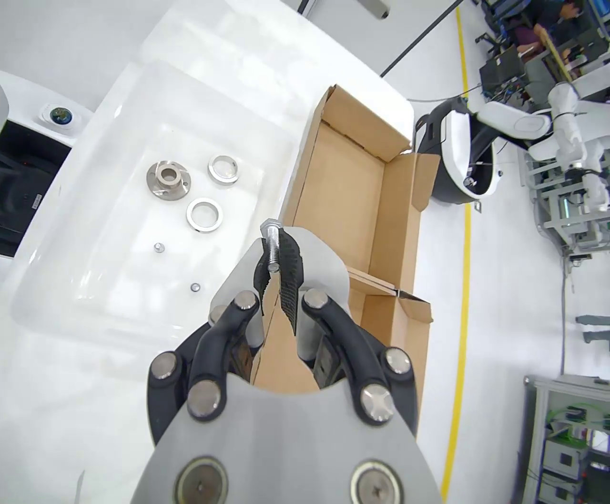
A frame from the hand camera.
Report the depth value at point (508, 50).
Estimated at 2335 millimetres.
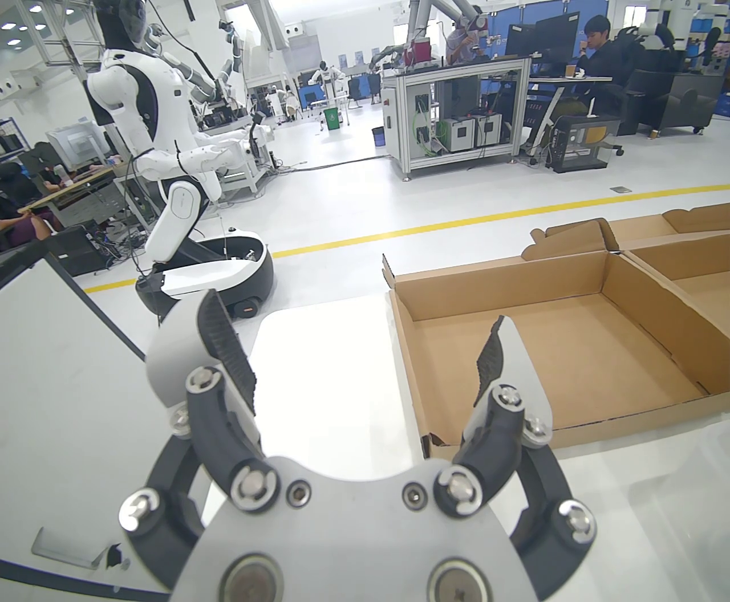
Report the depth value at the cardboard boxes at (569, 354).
Estimated at 325 millimetres.
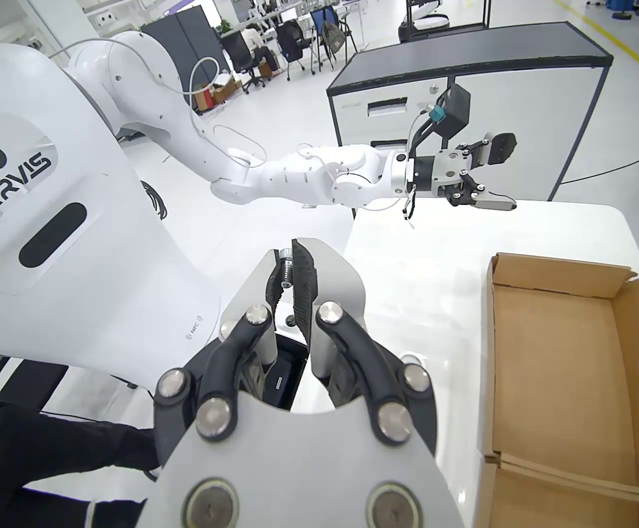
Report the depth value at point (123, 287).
Estimated at 290 millimetres.
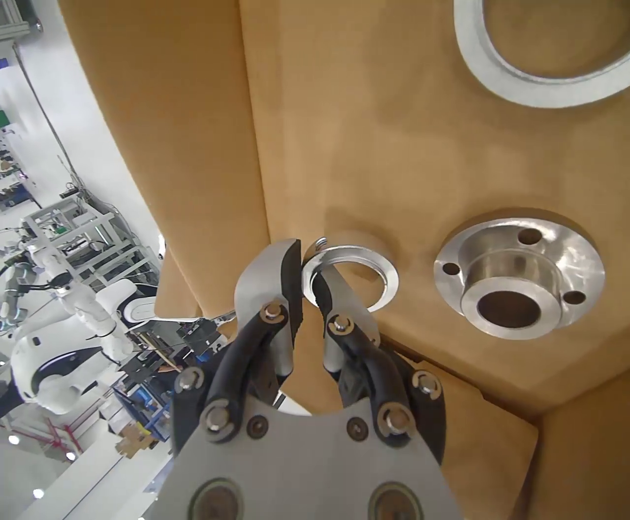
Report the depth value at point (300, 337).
Estimated at 177 millimetres.
